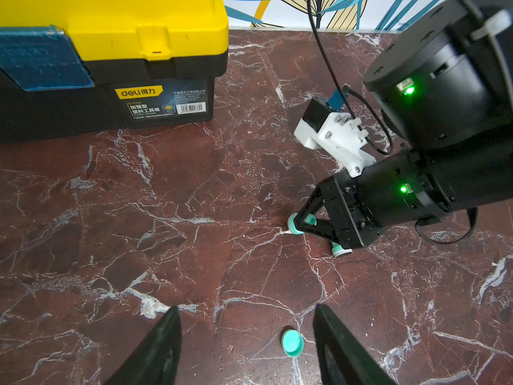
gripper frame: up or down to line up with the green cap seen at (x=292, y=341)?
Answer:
down
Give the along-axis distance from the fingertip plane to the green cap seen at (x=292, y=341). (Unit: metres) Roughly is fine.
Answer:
0.10
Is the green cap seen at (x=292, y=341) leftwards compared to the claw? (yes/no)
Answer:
No
